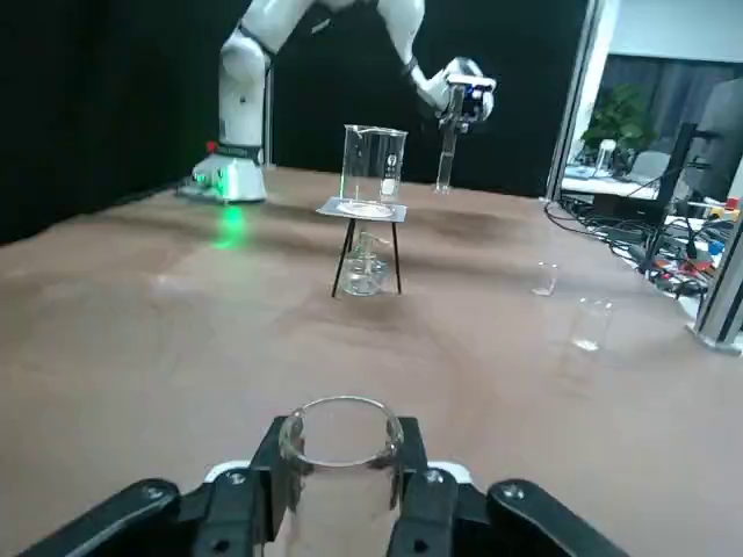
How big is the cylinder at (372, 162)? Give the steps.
True size ≈ 10.2 cm
Edge pixels: (368, 201), (376, 128)
Size in the image = sqrt((376 - 368)^2 + (201 - 128)^2) = 73 px
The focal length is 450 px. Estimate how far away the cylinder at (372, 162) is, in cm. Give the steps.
Depth = focal length * true size / size in the image = 450 * 10.2 / 73 = 62.9 cm
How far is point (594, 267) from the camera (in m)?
0.97
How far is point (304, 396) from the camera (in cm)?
45.0
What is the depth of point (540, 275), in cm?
88.3
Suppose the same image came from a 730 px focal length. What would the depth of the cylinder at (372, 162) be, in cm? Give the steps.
Depth = focal length * true size / size in the image = 730 * 10.2 / 73 = 102.0 cm
